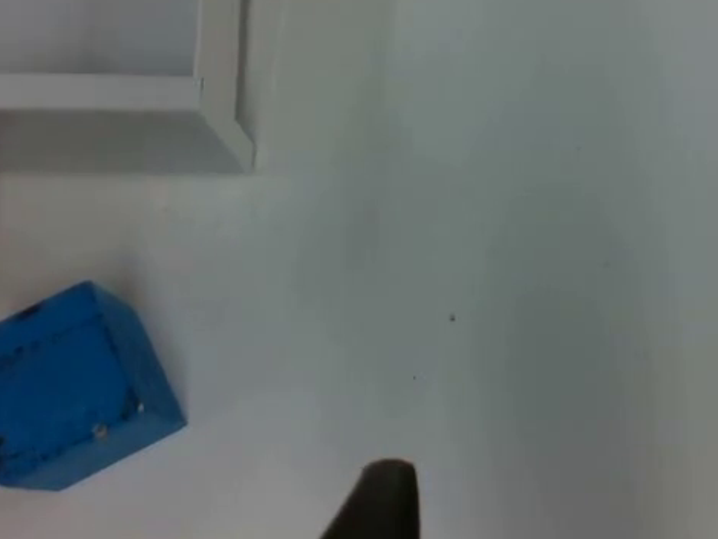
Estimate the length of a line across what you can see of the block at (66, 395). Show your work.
Real span ≈ 6.3 cm
Endpoints: (25, 310), (102, 468)
Span in the image = √((102 - 25)² + (468 - 310)²) = 176 px
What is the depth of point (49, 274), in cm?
35.8
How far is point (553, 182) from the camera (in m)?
0.37
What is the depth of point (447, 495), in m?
0.34
